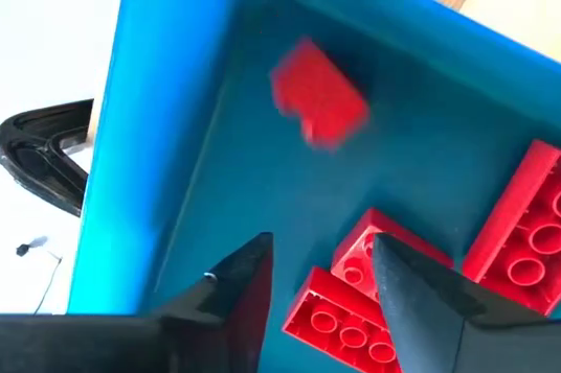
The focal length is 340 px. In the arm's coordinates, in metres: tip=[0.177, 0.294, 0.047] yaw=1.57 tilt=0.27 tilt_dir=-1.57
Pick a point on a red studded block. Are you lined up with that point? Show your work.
Red studded block: at (352, 259)
Going straight down, the gripper lands at: (351, 190)
Offset right in the image ≈ 0.004 m
Offset up in the image ≈ -0.026 m
Image right, in the arm's axes = (cos(yaw), sin(yaw)) = (cos(1.57), sin(1.57)) = (0.001, 1.000)
Image up, in the arm's axes = (-sin(yaw), cos(yaw)) = (-1.000, 0.001)
Move = offset right × image right + offset up × image up = 0.004 × (0.001, 1.000) + (-0.026) × (-1.000, 0.001) = (0.026, 0.004) m
Target = tip + move = (0.177, 0.294) + (0.026, 0.004) = (0.203, 0.298) m
Distance to move = √(0.026² + 0.004²) = 0.026 m
Lined up (within 0.02 m)? 0.026 ≥ 0.02, so no
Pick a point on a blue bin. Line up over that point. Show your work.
Blue bin: at (209, 176)
Going straight down, the gripper lands at: (351, 190)
Offset right in the image ≈ -0.073 m
Offset up in the image ≈ 0.003 m
Image right, in the arm's axes = (cos(yaw), sin(yaw)) = (cos(1.57), sin(1.57)) = (0.001, 1.000)
Image up, in the arm's axes = (-sin(yaw), cos(yaw)) = (-1.000, 0.001)
Move = offset right × image right + offset up × image up = -0.073 × (0.001, 1.000) + 0.003 × (-1.000, 0.001) = (-0.003, -0.073) m
Target = tip + move = (0.177, 0.294) + (-0.003, -0.073) = (0.174, 0.221) m
Distance to move = √((-0.003)² + (-0.073)²) = 0.073 m
Lined up already (within 0.02 m)? 0.073 ≥ 0.02, so no
